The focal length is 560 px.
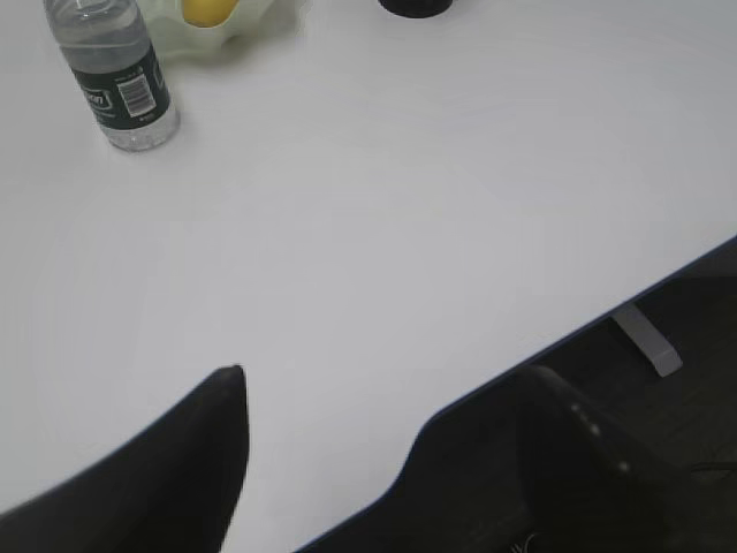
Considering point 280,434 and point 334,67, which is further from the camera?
point 334,67

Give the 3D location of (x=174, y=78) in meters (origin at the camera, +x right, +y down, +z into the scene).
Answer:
(-0.171, -0.156, 0.503)

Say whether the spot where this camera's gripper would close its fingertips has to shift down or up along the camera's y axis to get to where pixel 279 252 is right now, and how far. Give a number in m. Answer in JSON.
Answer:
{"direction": "up", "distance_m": 0.034}

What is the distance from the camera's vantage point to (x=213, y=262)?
1.307ft

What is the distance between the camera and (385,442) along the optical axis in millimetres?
332

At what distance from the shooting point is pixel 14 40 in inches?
20.76

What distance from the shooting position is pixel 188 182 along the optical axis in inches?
17.24

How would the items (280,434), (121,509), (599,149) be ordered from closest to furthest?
1. (121,509)
2. (280,434)
3. (599,149)

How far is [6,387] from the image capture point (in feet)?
1.13

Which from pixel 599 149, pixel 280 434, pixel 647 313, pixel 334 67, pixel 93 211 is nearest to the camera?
pixel 280 434

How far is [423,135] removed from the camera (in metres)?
0.47

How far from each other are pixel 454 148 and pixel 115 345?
0.29 metres

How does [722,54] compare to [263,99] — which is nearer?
[263,99]

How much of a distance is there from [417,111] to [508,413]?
82.8cm

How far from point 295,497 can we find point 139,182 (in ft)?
0.86

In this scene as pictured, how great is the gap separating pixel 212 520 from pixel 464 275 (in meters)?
0.31

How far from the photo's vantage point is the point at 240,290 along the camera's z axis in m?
0.39

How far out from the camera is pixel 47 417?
0.34 metres

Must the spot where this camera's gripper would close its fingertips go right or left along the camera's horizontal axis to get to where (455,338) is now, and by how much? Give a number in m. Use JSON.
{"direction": "right", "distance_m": 0.055}

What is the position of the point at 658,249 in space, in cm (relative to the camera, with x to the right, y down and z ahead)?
(20.9, -0.5, 41.2)

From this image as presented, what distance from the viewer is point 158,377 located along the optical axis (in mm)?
351

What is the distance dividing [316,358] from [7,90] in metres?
0.37

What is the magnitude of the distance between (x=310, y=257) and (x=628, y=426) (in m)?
1.00

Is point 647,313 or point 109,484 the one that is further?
point 647,313

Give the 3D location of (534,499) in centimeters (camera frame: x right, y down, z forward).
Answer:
(3.2, 4.6, 10.9)

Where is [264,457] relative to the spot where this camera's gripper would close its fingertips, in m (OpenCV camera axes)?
(-0.062, 0.084, 0.206)

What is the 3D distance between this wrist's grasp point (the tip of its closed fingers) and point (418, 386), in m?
0.24
